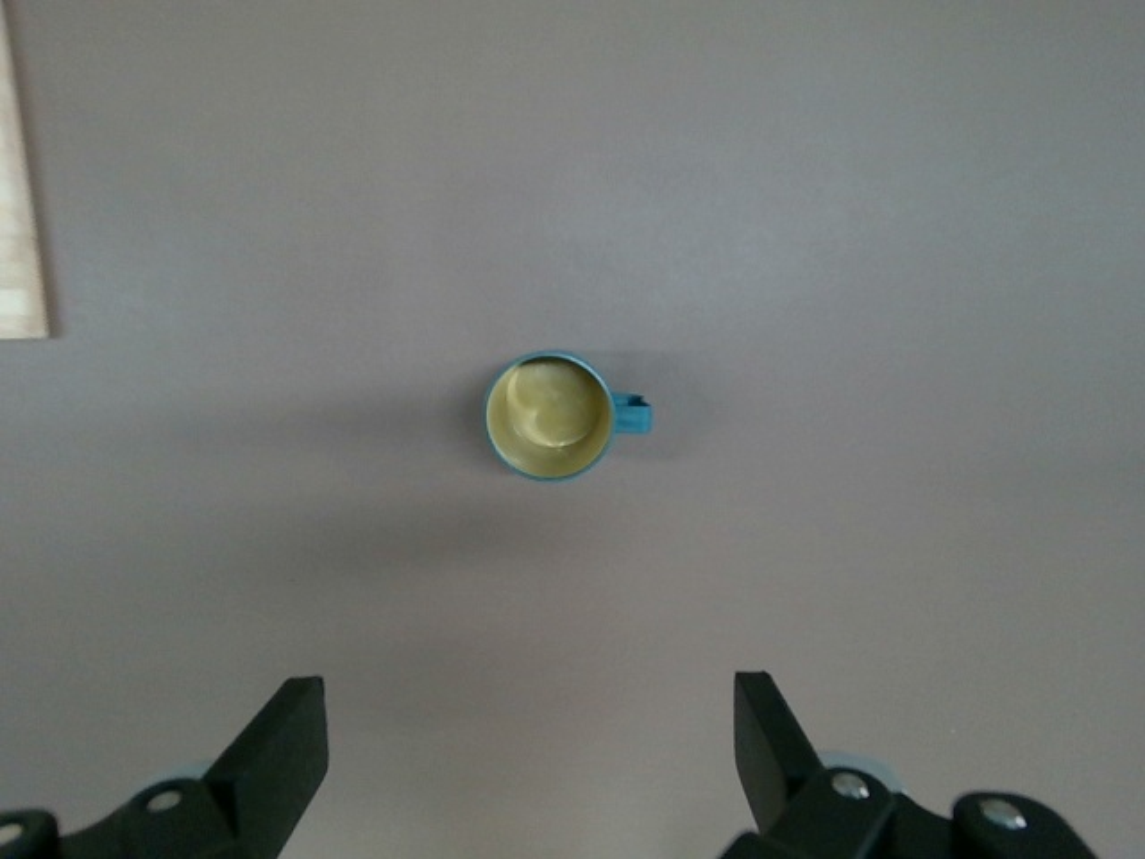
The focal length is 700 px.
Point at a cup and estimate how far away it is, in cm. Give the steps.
Location: (555, 416)
Edges: (494, 451), (604, 381)
Apparent span = √((604 - 494)² + (451 - 381)²) = 130 px
Actual span ≈ 9.3 cm
Distance = focal length · actual span / apparent span = 700 · 9.3 / 130 = 50.1 cm
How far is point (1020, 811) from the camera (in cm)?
9.3
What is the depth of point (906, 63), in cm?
48.0
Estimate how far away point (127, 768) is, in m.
0.59
